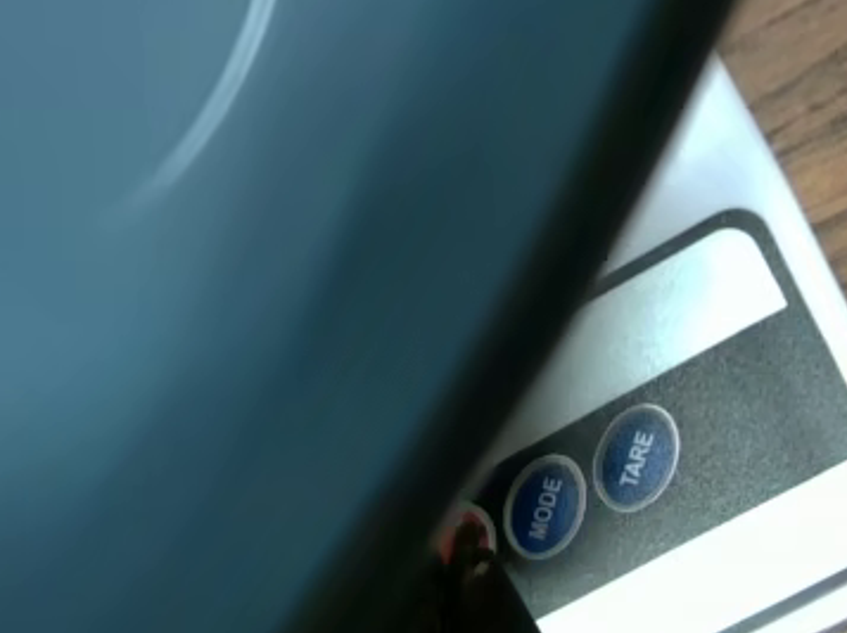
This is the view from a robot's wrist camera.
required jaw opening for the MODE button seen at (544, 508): 1.1cm
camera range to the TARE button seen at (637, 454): 10.5cm
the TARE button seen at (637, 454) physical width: 1.4cm
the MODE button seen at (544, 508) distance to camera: 10.7cm
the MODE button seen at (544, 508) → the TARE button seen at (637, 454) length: 1.5cm
